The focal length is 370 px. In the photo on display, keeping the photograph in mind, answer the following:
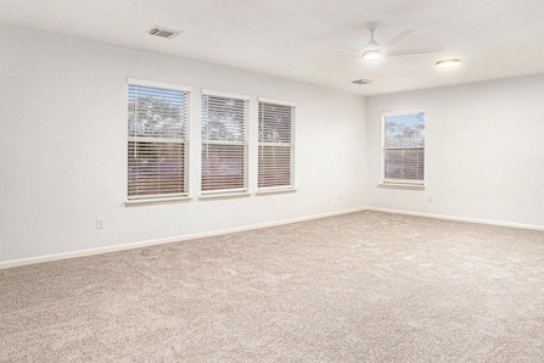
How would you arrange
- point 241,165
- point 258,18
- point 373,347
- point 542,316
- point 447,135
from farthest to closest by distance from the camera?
point 447,135 → point 241,165 → point 258,18 → point 542,316 → point 373,347

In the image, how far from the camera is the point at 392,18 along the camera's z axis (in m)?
3.71

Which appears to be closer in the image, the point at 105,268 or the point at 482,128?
the point at 105,268

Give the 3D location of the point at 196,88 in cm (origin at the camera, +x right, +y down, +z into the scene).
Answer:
(-112, -137, 520)

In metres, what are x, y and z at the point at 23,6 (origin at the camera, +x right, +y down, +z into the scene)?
(-2.34, -1.64, 3.13)

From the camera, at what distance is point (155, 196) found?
486cm

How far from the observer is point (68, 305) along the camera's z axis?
9.30ft

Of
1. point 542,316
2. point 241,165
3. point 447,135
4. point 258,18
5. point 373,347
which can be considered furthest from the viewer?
point 447,135

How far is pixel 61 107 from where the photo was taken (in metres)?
3.98

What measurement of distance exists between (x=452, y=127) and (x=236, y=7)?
5.49 meters

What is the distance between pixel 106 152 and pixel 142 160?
1.68ft

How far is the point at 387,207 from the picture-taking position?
27.3ft

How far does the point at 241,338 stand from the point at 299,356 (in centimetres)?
41

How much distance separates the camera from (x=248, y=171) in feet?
19.8

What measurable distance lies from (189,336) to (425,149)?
6.59m

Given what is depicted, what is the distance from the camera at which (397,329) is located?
2.68 meters

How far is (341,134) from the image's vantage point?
784 centimetres

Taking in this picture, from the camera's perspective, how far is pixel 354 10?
3463 millimetres

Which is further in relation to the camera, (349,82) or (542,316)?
(349,82)

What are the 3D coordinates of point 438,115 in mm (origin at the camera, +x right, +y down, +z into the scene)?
(3218, -1318, 7461)

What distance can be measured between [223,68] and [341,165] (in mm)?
3508

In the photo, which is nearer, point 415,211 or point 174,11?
point 174,11

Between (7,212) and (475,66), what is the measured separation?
21.5ft
